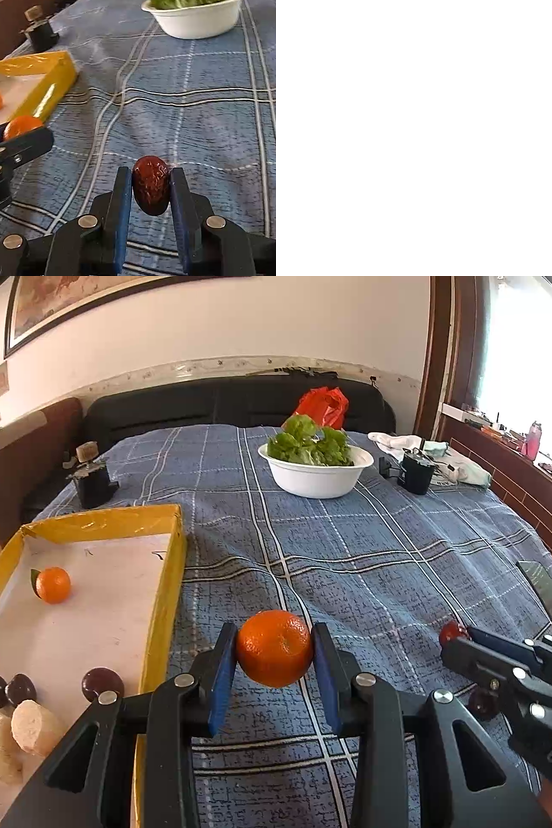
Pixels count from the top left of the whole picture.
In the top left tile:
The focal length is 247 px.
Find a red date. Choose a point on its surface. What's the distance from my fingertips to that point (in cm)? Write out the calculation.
Where the fingertips would meet: at (149, 178), depth: about 12.9 cm
Red date: at (150, 189), depth: about 11.7 cm
Ahead = object depth - fingertip depth = 11.7 - 12.9 = -1.2 cm
Right of the fingertips: about 0.1 cm
Down from the fingertips: about 0.2 cm
Distance = sqrt(ahead^2 + right^2 + down^2) = sqrt((-1.2)^2 + 0.1^2 + 0.2^2) = 1.2 cm
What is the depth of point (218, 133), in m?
0.20
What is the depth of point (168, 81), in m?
0.27
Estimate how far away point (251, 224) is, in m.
0.14
